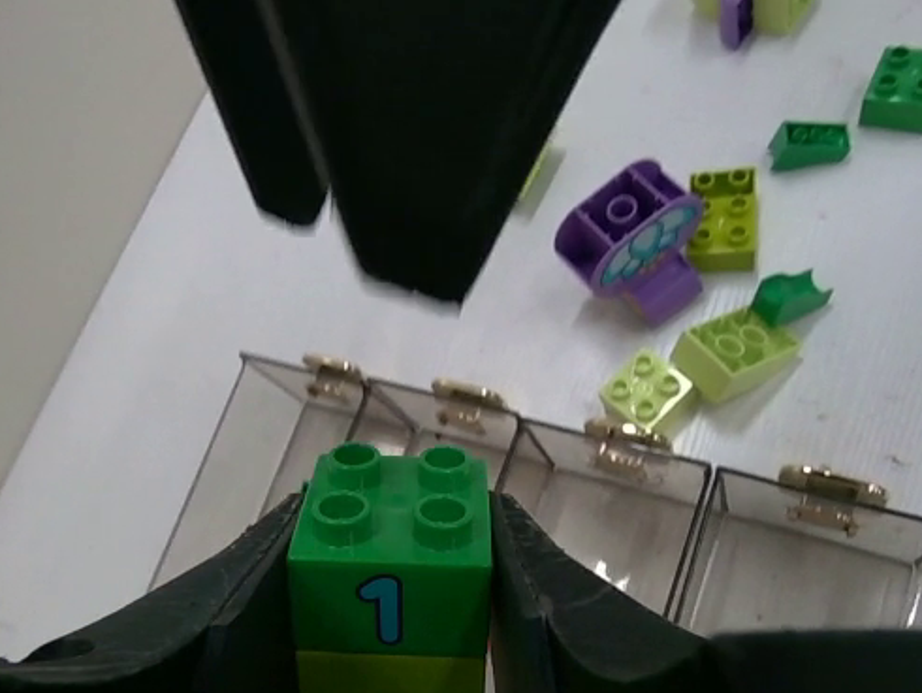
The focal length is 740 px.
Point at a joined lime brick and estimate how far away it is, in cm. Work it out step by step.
Location: (392, 535)
Endpoints: (292, 545), (490, 553)
Size in pixels = √((490 − 292)² + (553 − 545)²) = 198 px
Actual size ≈ 3.0 cm
Distance from the camera = focal length × actual size ÷ size in pixels = 740 × 3.0 ÷ 198 = 11.2 cm
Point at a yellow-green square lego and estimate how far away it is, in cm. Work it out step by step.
Location: (731, 353)
Endpoints: (719, 318), (754, 387)
Size in pixels = √((754 − 719)² + (387 − 318)²) = 77 px
Actual size ≈ 3.6 cm
Distance from the camera = focal length × actual size ÷ size in pixels = 740 × 3.6 ÷ 77 = 34.6 cm
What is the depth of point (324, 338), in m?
0.447
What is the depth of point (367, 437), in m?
0.408
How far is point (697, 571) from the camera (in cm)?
32.3
